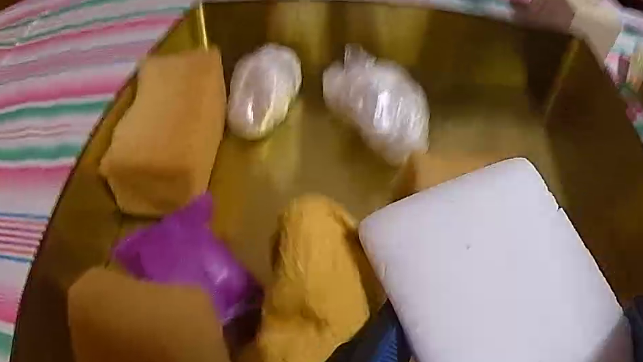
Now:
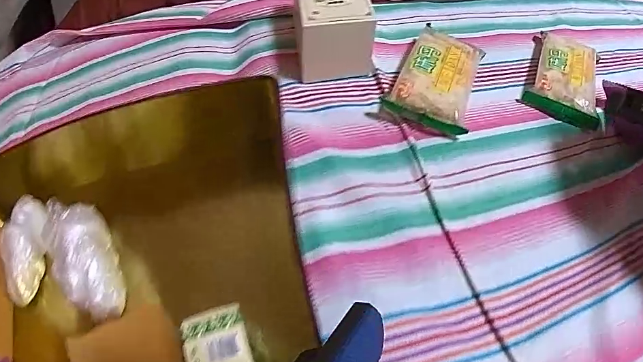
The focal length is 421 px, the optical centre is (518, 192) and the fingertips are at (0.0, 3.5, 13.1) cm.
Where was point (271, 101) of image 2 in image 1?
[578, 54]
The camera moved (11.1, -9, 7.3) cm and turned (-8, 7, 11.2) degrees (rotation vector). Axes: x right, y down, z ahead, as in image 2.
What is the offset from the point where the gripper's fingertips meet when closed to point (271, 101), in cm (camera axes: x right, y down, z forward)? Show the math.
Match in image 1: (578, 54)
Lens distortion: too large to triangulate
Estimated depth: about 19.4 cm
Right of the camera: about -13.2 cm
Down from the camera: about -4.8 cm
Offset = (right, down, depth) - fingertips = (-13.2, -4.8, 19.4) - (0.0, 3.5, 13.1) = (-13.2, -8.3, 6.3) cm
If I closed now, would that point be between the fingertips? no
